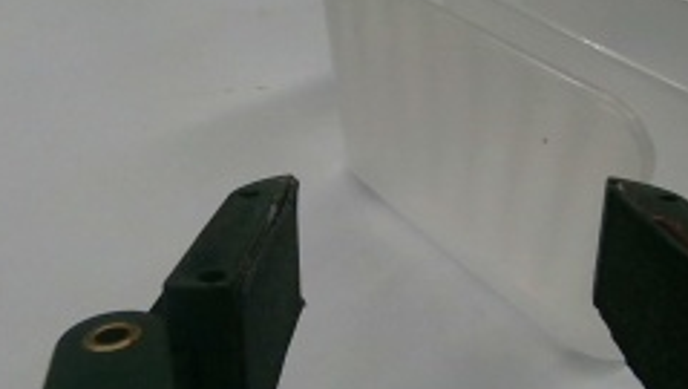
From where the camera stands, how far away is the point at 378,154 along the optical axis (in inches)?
8.30

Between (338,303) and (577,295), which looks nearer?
(577,295)

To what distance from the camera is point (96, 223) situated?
0.732 feet

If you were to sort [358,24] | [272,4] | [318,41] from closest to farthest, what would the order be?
[358,24] < [318,41] < [272,4]

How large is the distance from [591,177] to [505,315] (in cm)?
7.4

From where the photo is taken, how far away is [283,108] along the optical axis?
272 millimetres

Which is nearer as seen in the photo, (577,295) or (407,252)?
(577,295)

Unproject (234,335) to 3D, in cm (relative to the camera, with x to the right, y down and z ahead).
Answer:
(-1.2, 1.5, 6.8)

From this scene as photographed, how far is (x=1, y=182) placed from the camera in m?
0.238

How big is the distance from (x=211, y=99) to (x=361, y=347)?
0.140 m

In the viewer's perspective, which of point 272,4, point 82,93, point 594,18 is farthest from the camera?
point 272,4

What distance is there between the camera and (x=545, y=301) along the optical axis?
17.9 cm

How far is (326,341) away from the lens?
18.7cm

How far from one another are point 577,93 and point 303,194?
12.7cm

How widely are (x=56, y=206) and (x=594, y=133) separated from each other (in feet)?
0.614

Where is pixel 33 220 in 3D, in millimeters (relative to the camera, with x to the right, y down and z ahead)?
(-107, 9, 224)

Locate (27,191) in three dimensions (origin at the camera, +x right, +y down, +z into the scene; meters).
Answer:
(-0.114, -0.001, 0.235)

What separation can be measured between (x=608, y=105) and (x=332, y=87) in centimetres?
18.3

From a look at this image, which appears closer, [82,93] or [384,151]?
[384,151]

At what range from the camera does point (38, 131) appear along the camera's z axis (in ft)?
0.856

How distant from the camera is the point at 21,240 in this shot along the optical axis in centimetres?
21.8

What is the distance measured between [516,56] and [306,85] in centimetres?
16.2

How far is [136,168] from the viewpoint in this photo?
24.4 centimetres
